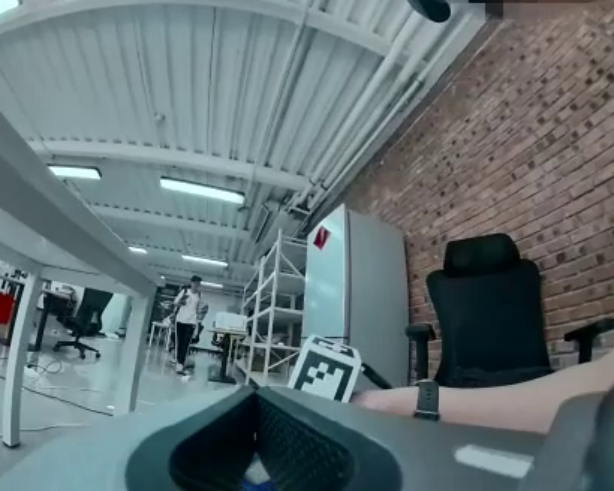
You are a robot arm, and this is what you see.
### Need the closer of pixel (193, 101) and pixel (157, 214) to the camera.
Pixel (193, 101)

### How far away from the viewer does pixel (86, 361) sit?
Approx. 5.2 feet

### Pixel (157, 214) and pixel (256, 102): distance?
Approx. 10.0 feet

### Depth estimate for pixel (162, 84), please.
Approx. 5.9 feet

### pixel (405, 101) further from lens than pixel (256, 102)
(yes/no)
No

